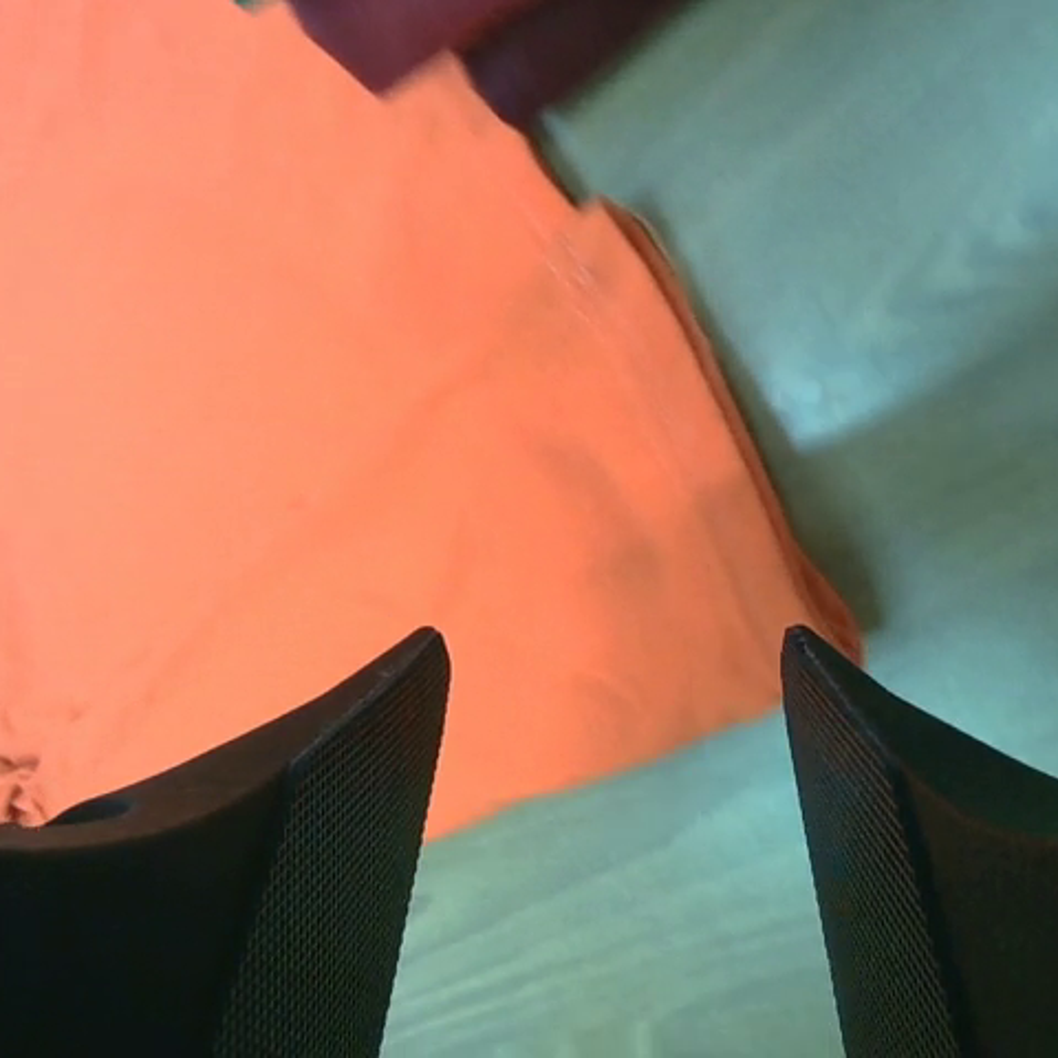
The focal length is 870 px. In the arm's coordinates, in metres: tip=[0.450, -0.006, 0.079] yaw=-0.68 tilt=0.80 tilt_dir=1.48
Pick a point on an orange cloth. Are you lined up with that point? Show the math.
Orange cloth: pixel (303, 384)
Spot straight below the gripper: (744, 567)
Error right in the picture: about -0.144 m
Error up in the picture: about 0.038 m
Picture right, in the arm's axes = (cos(yaw), sin(yaw)) = (cos(-0.68), sin(-0.68)) = (0.778, -0.629)
Picture up, in the arm's axes = (-sin(yaw), cos(yaw)) = (0.629, 0.778)
Move = error right * picture right + error up * picture up = -0.144 * (0.778, -0.629) + 0.038 * (0.629, 0.778) = (-0.088, 0.120) m
New position = tip + move = (0.450, -0.006) + (-0.088, 0.120) = (0.362, 0.114) m
Distance to move = sqrt((-0.088)^2 + 0.120^2) = 0.149 m
Lined up (within 0.02 m)? 0.149 >= 0.02, so no
